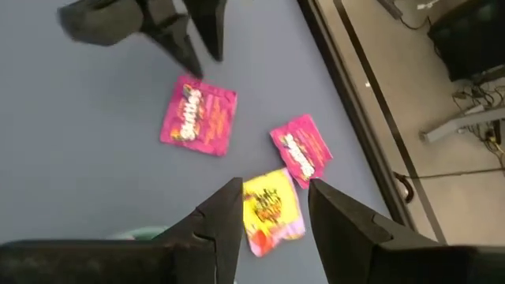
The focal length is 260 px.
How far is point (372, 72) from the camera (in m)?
1.627
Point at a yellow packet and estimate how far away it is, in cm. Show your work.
Pixel: (268, 207)
Opposite edges: (260, 176), (279, 242)
Size in pixels = √((279 − 260)² + (242 − 176)²) = 69 px
Real size ≈ 8.0 cm
Depth = focal length × real size ÷ size in pixels = 260 × 8.0 ÷ 69 = 30.1 cm
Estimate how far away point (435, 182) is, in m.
1.687
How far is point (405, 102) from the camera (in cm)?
169.5
